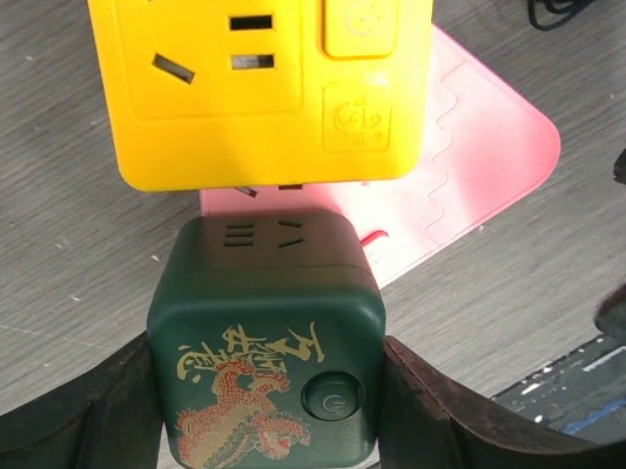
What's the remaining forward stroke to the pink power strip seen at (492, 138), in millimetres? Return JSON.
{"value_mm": 54}
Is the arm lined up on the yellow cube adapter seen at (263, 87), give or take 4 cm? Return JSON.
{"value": false}
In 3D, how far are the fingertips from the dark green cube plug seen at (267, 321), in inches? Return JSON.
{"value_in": 1.5}
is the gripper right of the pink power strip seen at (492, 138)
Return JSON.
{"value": false}
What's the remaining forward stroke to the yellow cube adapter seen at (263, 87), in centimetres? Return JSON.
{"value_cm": 1.7}
